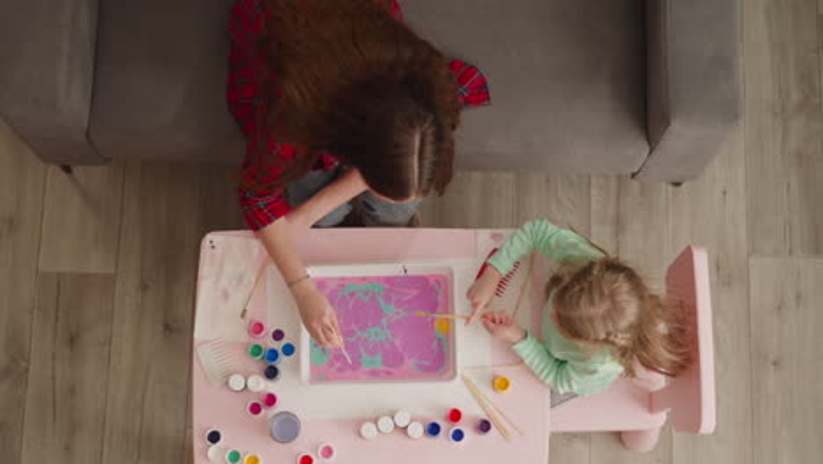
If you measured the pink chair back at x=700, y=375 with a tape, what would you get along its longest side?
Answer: 0.4 m
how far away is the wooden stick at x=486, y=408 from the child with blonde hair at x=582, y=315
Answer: 0.3 m
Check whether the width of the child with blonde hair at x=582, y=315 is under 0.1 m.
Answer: no
